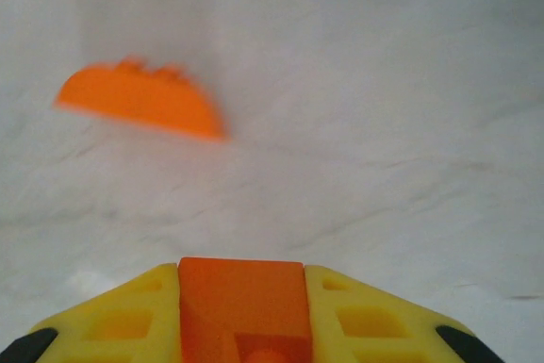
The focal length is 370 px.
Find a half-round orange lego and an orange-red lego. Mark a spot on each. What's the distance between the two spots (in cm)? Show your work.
Half-round orange lego: pixel (140, 101), depth ≈ 13.5 cm
Orange-red lego: pixel (242, 311), depth ≈ 7.3 cm
Difference across the image ≈ 6.1 cm
Depth difference = 13.5 - 7.3 = 6.2 cm
Distance = sqrt(difference across the image^2 + depth difference^2) = sqrt(6.1^2 + 6.2^2) = 8.7 cm
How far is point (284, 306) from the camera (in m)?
0.07
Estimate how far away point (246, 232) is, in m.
0.16
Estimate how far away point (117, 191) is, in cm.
16.9
